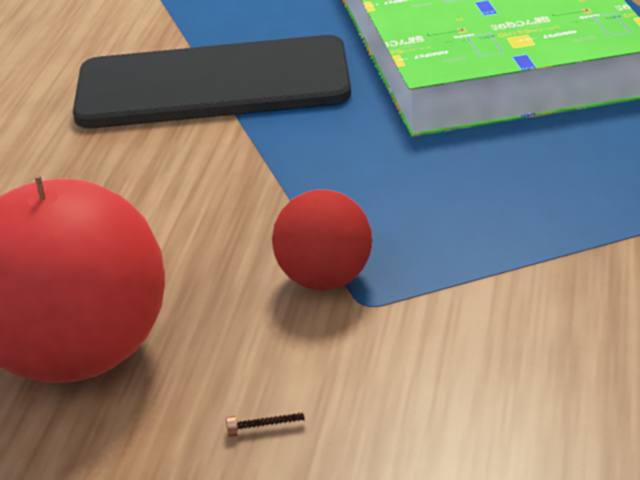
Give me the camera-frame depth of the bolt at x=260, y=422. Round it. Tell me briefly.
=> It's 22 inches away.
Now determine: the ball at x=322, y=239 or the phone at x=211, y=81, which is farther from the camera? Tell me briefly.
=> The phone, I'd say.
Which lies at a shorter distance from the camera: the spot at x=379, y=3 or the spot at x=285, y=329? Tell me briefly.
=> The spot at x=285, y=329 is closest.
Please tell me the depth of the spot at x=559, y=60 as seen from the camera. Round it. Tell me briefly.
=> Estimated at 29 inches.
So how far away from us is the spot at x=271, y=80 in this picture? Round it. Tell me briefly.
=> It's 30 inches away.
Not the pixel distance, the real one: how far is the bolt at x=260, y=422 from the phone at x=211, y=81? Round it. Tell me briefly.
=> Approximately 11 inches.
